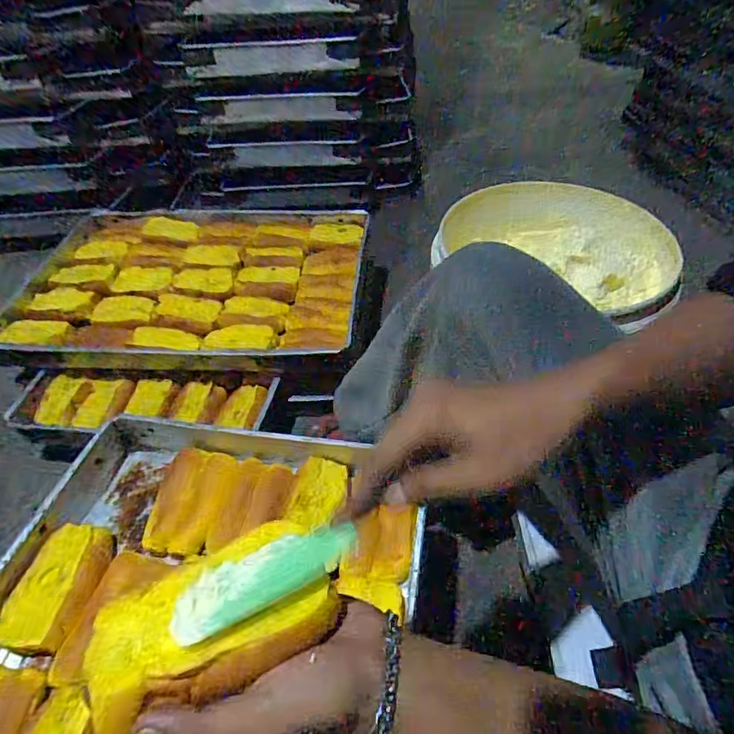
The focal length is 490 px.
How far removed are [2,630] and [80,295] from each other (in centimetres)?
63.9

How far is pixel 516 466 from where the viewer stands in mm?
468

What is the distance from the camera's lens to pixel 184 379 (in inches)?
34.70

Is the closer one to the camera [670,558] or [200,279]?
[670,558]

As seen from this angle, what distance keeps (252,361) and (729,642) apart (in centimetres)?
68.4

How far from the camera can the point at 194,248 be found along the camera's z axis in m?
1.041

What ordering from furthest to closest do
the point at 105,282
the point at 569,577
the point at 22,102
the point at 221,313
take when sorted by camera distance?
the point at 22,102 → the point at 105,282 → the point at 221,313 → the point at 569,577

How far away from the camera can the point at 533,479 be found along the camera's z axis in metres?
0.458

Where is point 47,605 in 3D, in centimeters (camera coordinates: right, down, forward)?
(-31.1, 23.1, 52.5)

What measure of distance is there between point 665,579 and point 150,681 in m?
0.360

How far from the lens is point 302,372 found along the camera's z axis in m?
0.859

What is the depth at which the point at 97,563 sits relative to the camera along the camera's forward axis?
567 millimetres

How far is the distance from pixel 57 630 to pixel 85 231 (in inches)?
34.16

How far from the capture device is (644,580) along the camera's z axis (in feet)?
1.274

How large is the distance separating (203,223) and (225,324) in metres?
0.341

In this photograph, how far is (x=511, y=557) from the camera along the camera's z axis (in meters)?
0.443

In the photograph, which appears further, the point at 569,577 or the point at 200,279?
the point at 200,279

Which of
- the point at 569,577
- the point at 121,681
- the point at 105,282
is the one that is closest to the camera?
the point at 121,681

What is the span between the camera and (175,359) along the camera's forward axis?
82.3 centimetres

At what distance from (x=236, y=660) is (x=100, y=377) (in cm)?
78.3

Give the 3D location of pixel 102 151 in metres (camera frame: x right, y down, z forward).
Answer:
(-0.653, -0.539, 1.236)

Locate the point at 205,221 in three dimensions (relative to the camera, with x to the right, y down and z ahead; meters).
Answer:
(-0.357, -0.329, 1.102)
